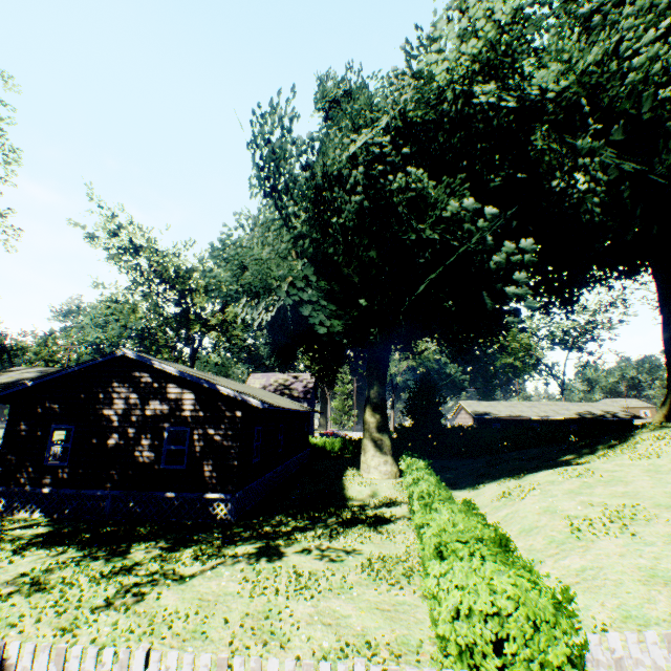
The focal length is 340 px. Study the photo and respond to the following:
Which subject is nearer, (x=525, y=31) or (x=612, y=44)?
(x=525, y=31)

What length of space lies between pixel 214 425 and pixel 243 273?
9458 mm

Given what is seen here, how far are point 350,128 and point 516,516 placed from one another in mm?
19708

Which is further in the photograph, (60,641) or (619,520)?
(619,520)

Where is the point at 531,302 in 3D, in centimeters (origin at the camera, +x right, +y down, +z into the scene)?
(722, -122, 1238)

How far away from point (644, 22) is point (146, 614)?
22.0m

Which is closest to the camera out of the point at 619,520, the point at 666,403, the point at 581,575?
the point at 581,575

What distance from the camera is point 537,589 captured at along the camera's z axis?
167 inches

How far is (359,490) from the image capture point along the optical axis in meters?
18.2

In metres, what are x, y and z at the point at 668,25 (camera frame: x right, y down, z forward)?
(14.57, -13.56, 14.69)

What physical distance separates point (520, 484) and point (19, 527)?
19027mm

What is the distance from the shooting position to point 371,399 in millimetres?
22234

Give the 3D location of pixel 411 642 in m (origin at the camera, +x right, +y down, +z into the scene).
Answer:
(1.42, 5.71, 6.25)

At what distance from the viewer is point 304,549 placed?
34.4ft

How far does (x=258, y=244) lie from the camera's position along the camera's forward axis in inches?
781

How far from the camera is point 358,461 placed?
31.6 metres

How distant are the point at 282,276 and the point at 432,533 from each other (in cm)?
1556

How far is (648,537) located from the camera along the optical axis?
26.9 feet

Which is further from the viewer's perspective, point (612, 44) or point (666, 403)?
point (666, 403)

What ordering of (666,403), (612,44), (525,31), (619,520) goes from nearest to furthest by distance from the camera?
(619,520) → (525,31) → (612,44) → (666,403)

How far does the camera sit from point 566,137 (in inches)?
662

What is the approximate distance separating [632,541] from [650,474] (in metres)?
6.60

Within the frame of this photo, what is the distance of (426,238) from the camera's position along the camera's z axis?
546 inches
